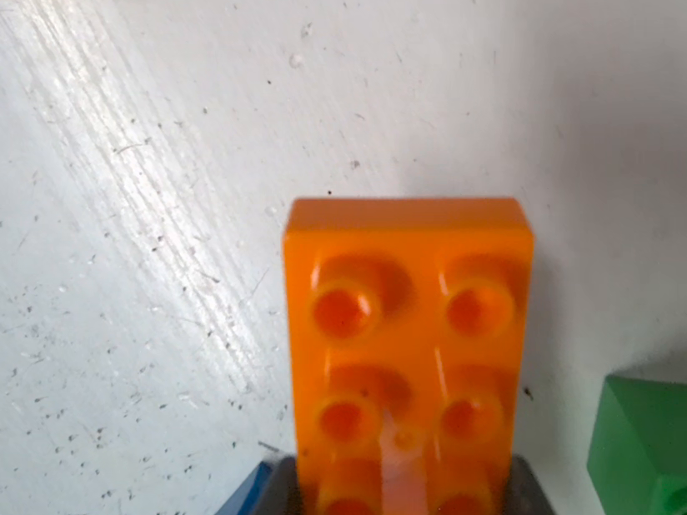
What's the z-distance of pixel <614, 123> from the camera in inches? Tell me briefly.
I'd estimate 5.7 in.
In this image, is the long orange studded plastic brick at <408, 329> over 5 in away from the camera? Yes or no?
no
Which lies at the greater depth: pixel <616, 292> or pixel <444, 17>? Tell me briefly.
I think pixel <616, 292>.
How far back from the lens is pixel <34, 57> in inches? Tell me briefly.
Somewhere near 6.0 in.
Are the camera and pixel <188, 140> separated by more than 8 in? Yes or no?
no
